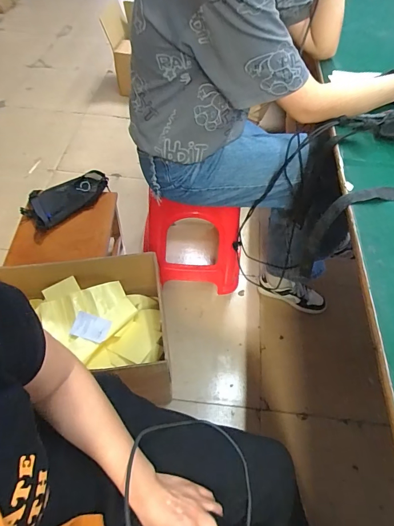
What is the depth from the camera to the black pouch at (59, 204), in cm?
118.9
